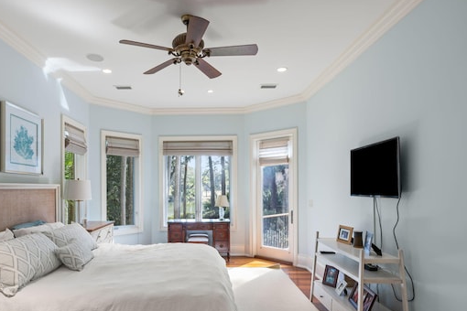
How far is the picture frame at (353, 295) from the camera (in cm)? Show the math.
Opposite edges: (356, 283), (354, 308)
Physical span ≈ 23.7 cm
Apparent span = √((356 − 354)² + (308 − 283)²) = 25 px
Focal length ≈ 290 px
Distance = focal length × physical span / apparent span = 290 × 23.7 / 25 = 274.9 cm
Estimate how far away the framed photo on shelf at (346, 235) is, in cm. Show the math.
Opposite edges: (346, 225), (343, 242)
Physical span ≈ 18.0 cm
Apparent span = √((346 − 343)² + (242 − 225)²) = 17 px
Distance = focal length × physical span / apparent span = 290 × 18.0 / 17 = 307.1 cm
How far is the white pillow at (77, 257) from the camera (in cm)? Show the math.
Opposite edges: (59, 246), (81, 270)
Physical span ≈ 25.8 cm
Apparent span = √((81 − 59)² + (270 − 246)²) = 33 px
Distance = focal length × physical span / apparent span = 290 × 25.8 / 33 = 226.7 cm
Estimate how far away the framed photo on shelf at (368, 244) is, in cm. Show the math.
Opposite edges: (369, 231), (368, 255)
Physical span ≈ 21.5 cm
Apparent span = √((369 − 368)² + (255 − 231)²) = 24 px
Distance = focal length × physical span / apparent span = 290 × 21.5 / 24 = 259.8 cm
